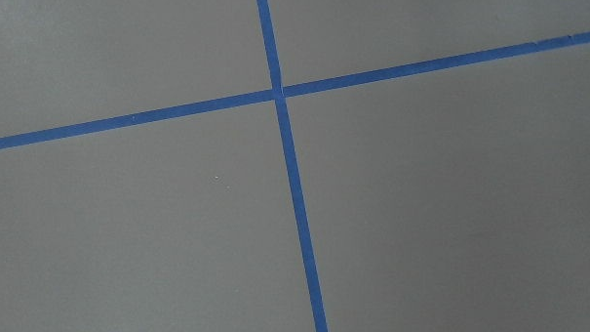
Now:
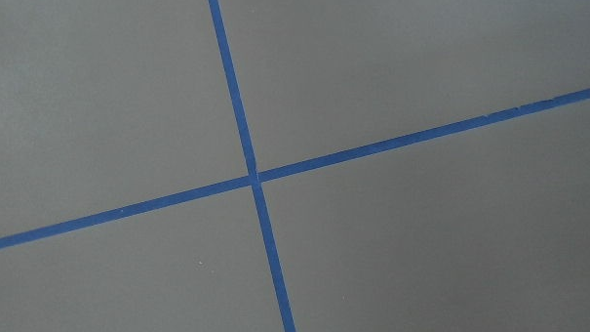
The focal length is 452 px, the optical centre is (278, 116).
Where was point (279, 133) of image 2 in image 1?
[308, 46]
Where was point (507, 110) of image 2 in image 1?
[559, 38]
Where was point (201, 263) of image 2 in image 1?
[217, 177]
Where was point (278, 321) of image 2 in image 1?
[295, 241]
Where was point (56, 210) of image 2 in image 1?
[62, 113]
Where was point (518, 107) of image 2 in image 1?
[571, 35]
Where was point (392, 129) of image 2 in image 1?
[432, 49]
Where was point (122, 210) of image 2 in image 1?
[134, 117]
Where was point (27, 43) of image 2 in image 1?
out of view
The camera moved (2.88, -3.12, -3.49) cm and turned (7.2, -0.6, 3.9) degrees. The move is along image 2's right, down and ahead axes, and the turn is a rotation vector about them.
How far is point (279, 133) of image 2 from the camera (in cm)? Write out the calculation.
In image 1: (308, 46)
Lens distortion: small
With the camera's turn undone = (308, 46) rotated by (-7.2, 0.6, -3.9) degrees = (310, 101)
Parallax in y = 101 − 133 = -32 px
Pixels from centre = 101 − 116 = -15 px
Depth = (focal length × move down − pixels from centre × move ahead) ÷ parallax = (452 × (-3.12) − (-15) × (-3.49)) ÷ (-32) = (-1410.24 − 52.35) ÷ (-32) = -1462.59 ÷ (-32) = 45.7 cm
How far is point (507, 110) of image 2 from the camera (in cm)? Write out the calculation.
In image 1: (559, 38)
Lens distortion: small
With the camera's turn undone = (559, 38) rotated by (-7.2, 0.6, -3.9) degrees = (557, 76)
Parallax in x = 557 − 507 = 50 px
Pixels from centre = 557 − 278 = 279 px
Depth = (focal length × move right − pixels from centre × move ahead) ÷ parallax = (452 × 2.88 − 279 × (-3.49)) ÷ 50 = (1301.76 − (-973.71)) ÷ 50 = 2275.47 ÷ 50 = 45.5 cm
